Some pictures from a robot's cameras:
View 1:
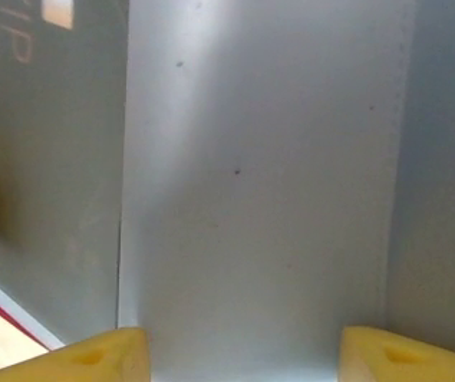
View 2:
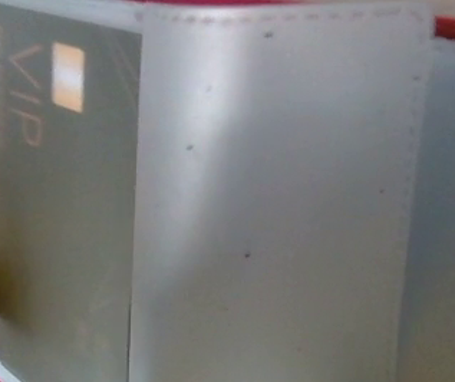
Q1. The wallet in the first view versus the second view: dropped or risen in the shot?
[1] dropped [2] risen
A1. 2

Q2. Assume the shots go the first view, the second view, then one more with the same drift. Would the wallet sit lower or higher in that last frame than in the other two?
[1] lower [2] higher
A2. 1

